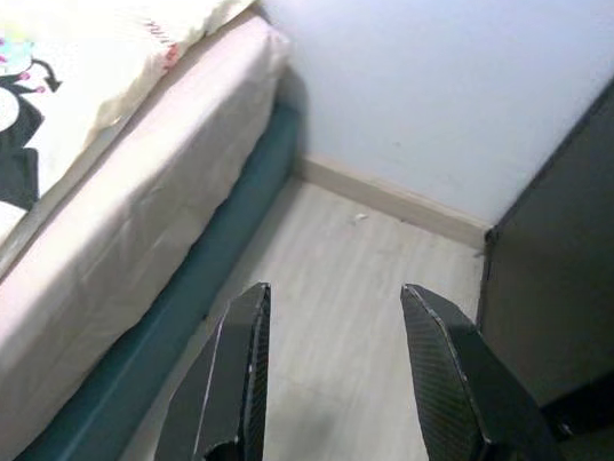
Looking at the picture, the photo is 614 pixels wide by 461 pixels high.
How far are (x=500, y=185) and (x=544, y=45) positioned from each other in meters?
0.292

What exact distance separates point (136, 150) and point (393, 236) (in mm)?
646

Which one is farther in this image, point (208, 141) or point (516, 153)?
point (516, 153)

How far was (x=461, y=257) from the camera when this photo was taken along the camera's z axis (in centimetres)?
106.2

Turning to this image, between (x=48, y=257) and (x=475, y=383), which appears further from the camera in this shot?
(x=48, y=257)

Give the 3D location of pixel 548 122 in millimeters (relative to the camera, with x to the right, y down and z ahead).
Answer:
(408, -181, 806)

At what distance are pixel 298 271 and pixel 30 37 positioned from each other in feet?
2.001

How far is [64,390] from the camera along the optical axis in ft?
1.812

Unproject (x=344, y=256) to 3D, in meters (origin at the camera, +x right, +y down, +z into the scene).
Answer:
(0.082, 0.059, 1.020)

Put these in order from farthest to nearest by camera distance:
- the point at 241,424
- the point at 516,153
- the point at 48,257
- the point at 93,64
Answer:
the point at 516,153 > the point at 93,64 > the point at 48,257 > the point at 241,424

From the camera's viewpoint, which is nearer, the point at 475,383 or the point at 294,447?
the point at 475,383

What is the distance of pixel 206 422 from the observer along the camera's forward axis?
6.7 cm

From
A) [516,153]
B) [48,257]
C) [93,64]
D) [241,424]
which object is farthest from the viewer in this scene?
[516,153]

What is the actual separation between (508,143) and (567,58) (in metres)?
0.176

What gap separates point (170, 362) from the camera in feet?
2.619

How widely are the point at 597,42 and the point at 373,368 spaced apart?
634 mm

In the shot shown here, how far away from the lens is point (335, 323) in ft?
3.032

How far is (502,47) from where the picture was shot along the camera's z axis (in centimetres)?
74.4

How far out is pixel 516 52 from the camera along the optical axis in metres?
0.741

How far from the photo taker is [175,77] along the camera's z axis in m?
0.674

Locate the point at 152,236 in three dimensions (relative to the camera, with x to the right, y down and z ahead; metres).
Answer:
(-0.199, 0.008, 0.603)

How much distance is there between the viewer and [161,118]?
0.627 metres
